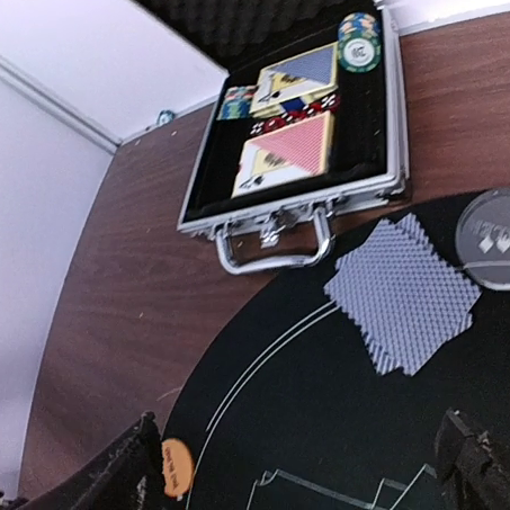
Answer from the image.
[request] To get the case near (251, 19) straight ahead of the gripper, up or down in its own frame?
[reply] You'd move up.
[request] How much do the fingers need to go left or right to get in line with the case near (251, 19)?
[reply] Maybe 50 mm to the left.
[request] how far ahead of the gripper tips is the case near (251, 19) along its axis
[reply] Something like 357 mm.
